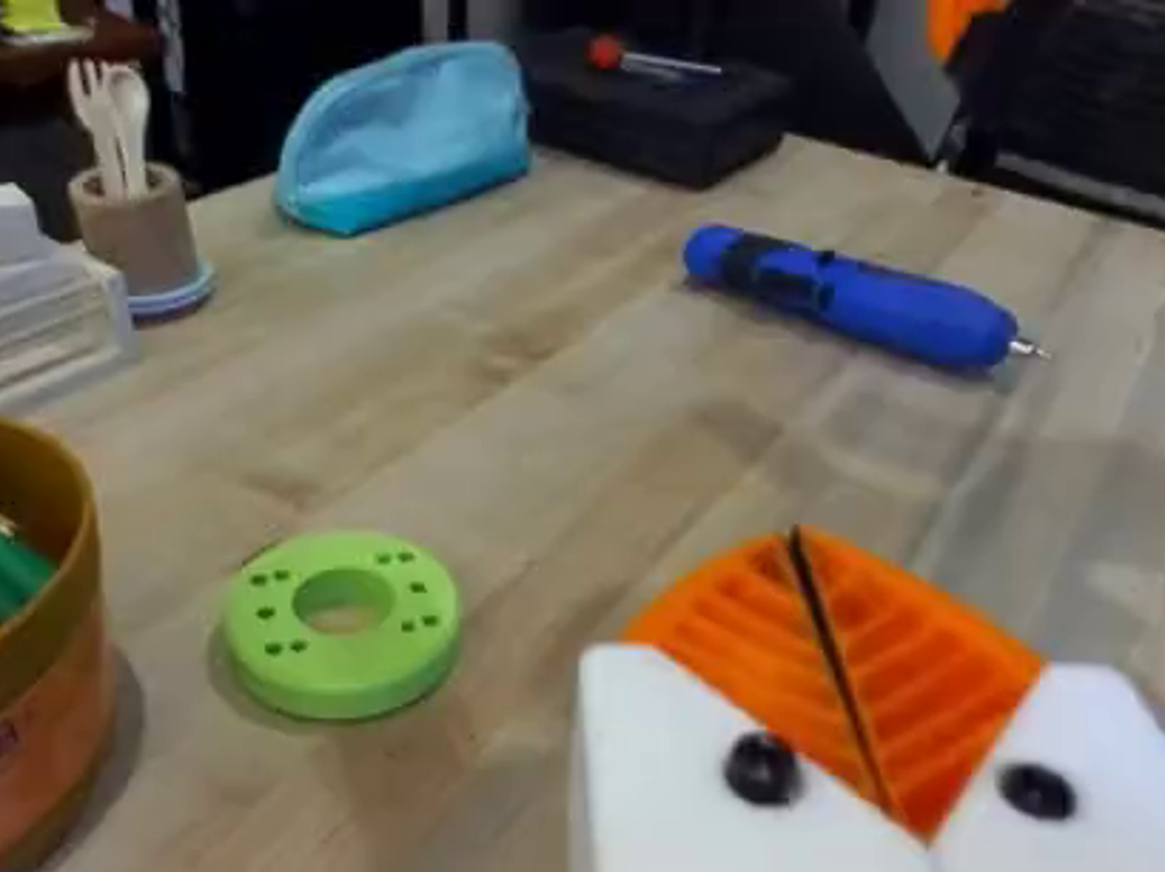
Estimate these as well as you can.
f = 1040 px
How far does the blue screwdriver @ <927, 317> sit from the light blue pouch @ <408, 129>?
368 millimetres
